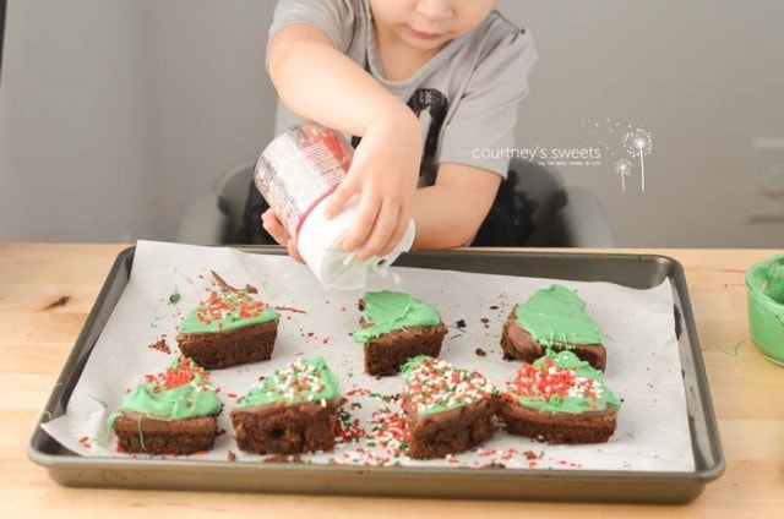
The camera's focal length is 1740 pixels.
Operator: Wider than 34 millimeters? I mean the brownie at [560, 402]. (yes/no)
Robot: yes
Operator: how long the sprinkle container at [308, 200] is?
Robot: approximately 112 millimeters
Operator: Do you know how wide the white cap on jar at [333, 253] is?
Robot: approximately 62 millimeters
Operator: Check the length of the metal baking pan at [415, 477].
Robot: approximately 395 millimeters
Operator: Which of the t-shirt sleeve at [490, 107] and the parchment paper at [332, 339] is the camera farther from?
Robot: the t-shirt sleeve
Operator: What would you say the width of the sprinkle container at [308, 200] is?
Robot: approximately 58 millimeters
